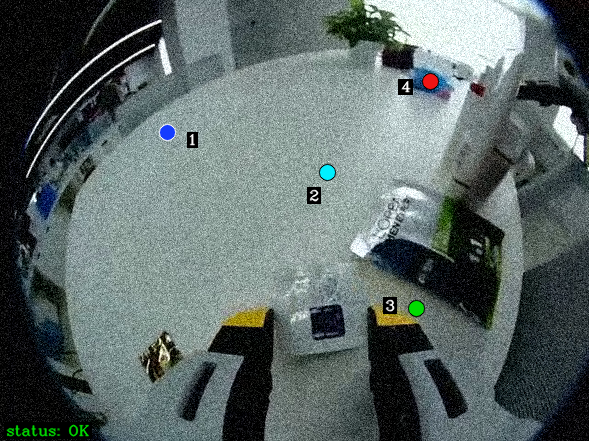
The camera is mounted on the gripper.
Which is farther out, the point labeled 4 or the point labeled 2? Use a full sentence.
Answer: When the point labeled 4 and the point labeled 2 are compared by camera distance, the farther is the point labeled 4.
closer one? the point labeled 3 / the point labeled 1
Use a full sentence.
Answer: Out of the point labeled 3 and the point labeled 1, closest to the camera is the point labeled 3.
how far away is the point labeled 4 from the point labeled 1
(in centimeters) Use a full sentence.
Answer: distance from the point labeled 1 to the point labeled 4 is roughly 75.1 cm
